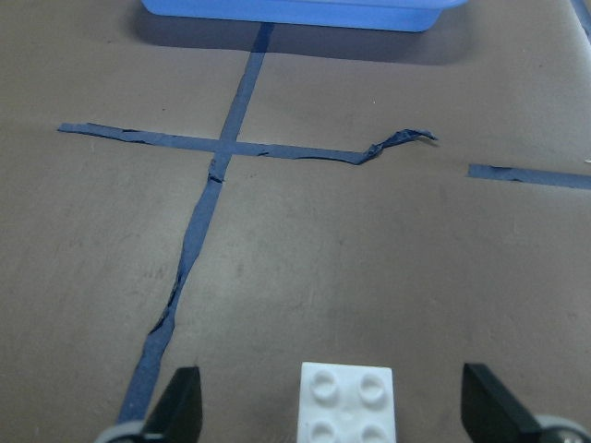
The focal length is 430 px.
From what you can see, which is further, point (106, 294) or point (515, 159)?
point (515, 159)

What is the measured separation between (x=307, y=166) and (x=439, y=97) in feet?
0.335

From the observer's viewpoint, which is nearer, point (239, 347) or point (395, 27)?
point (239, 347)

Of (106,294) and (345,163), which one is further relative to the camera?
(345,163)

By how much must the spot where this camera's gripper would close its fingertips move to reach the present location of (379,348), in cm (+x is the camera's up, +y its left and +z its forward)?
(0.6, -2.2, 1.5)

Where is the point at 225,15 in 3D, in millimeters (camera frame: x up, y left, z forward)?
(150, 52, 312)

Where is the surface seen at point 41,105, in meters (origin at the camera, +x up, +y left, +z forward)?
(0.073, 0.162, 0.271)

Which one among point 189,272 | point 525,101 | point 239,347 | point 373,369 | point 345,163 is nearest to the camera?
point 373,369

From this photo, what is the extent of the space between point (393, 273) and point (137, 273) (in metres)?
0.118

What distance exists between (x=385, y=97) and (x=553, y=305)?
0.503 feet

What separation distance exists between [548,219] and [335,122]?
0.126 meters

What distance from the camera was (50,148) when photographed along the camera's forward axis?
0.813 feet

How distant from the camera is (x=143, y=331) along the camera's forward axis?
18.1 centimetres

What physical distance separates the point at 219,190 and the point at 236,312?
0.071m

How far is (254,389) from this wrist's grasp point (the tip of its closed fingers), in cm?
3.0

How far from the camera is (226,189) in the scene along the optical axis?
227 millimetres

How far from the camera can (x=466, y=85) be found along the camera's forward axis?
27.8 centimetres

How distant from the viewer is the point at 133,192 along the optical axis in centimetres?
22.7

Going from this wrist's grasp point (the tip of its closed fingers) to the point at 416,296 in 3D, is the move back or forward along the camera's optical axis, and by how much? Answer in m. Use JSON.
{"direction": "forward", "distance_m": 0.029}

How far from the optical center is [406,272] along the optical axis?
0.196 meters

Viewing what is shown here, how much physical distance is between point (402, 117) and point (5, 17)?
0.321 metres

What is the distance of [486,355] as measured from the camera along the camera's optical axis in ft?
0.568

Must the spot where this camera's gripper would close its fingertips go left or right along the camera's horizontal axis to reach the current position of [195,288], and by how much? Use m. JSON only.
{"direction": "left", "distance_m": 0.058}

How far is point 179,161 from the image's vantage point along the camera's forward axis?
0.788 ft

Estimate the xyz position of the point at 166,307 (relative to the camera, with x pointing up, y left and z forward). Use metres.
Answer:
(-0.038, 0.057, 0.187)

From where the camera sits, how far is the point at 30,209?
220mm

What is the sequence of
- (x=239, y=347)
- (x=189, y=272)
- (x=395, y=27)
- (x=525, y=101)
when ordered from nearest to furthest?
(x=239, y=347)
(x=189, y=272)
(x=525, y=101)
(x=395, y=27)
